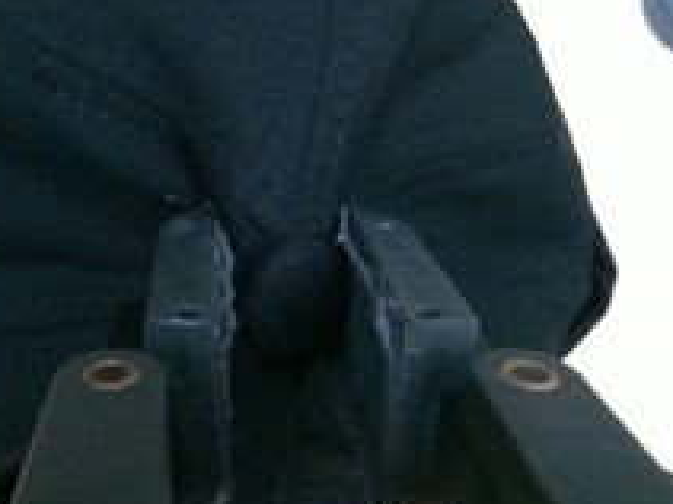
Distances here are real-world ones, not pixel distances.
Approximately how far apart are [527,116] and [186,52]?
7.6 centimetres

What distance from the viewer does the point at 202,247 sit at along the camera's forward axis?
0.093 m

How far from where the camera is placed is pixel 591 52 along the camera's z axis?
336mm

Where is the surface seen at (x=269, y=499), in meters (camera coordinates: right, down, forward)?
(-0.011, 0.041, 0.116)

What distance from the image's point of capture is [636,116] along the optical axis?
342 millimetres

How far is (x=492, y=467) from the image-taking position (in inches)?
2.69

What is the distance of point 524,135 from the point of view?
0.491 feet

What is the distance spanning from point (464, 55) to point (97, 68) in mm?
77

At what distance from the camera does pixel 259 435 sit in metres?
0.113

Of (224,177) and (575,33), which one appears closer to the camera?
(224,177)

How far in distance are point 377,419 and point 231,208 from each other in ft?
0.130

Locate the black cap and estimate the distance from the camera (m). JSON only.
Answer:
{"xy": [186, 78], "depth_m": 0.110}

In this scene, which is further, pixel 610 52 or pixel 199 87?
pixel 610 52

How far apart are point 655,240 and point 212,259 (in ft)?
0.987

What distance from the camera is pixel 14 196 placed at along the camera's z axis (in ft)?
0.399

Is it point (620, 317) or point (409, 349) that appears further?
point (620, 317)

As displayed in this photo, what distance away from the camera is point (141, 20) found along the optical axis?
0.370ft

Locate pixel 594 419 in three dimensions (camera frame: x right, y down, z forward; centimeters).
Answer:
(2.3, 1.5, 6.9)
